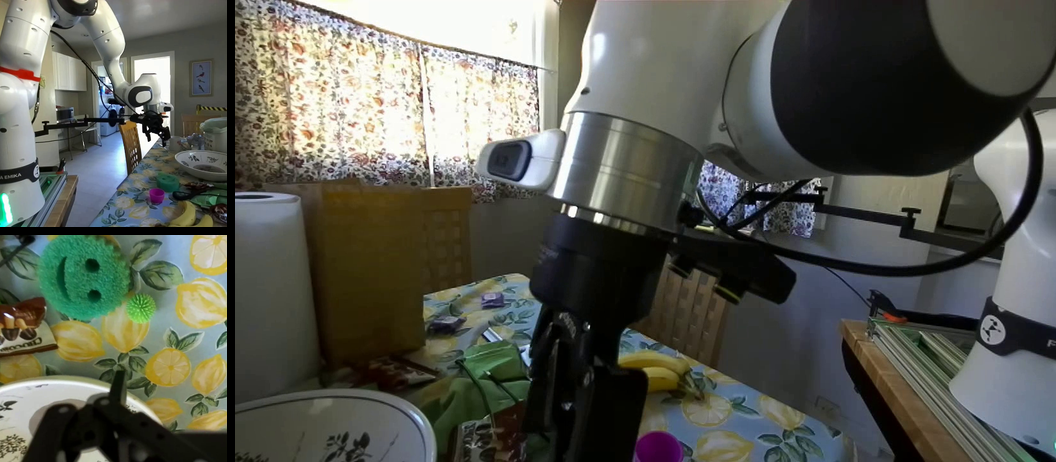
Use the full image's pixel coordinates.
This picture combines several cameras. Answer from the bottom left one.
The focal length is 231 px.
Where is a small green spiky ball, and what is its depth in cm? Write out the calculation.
Pixel: (141, 308)
Endpoints: (130, 318), (151, 297)
Span in the image = √((151 - 130)² + (318 - 297)²) = 30 px
Real span ≈ 3.8 cm
Depth = focal length · real span / span in the image = 231 · 3.8 / 30 = 29.3 cm
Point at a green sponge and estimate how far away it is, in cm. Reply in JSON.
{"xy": [82, 279], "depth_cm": 25.1}
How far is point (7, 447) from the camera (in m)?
0.418
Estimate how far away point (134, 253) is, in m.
0.276
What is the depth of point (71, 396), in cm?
37.6
